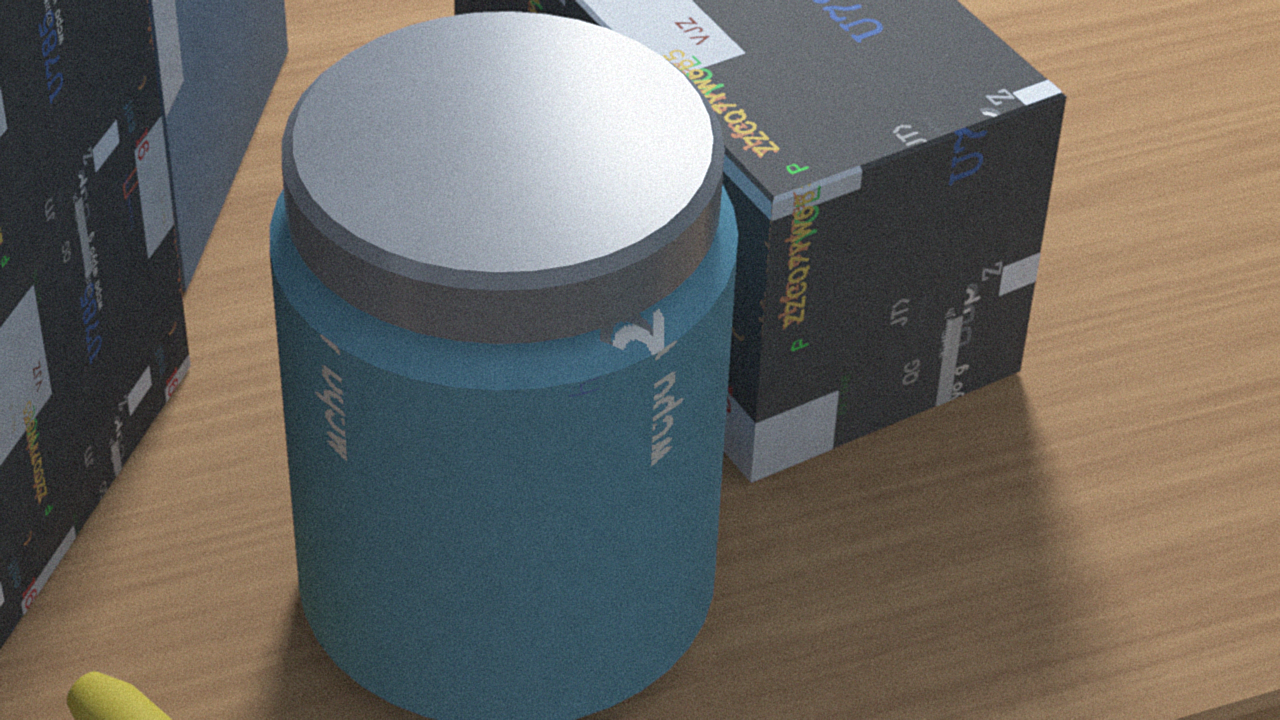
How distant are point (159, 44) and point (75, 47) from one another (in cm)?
6.1

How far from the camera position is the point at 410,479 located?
0.438 meters

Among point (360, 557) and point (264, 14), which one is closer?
point (360, 557)

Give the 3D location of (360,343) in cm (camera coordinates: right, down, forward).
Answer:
(-4.4, -0.3, 42.6)

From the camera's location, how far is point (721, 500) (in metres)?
0.528

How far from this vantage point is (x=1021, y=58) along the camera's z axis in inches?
20.29

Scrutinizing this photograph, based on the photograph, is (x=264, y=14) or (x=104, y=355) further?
(x=264, y=14)

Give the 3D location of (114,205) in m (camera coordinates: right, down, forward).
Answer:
(-0.097, -0.028, 0.497)

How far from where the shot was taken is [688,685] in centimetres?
49.4

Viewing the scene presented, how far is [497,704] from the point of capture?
0.473 meters

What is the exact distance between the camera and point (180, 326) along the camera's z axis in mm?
541

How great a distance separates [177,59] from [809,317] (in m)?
0.138

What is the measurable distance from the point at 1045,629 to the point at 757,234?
93 millimetres

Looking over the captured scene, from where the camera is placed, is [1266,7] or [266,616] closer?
[266,616]

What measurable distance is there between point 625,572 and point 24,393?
0.113 meters

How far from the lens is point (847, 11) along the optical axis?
20.68 inches

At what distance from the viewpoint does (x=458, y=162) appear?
43.1 cm
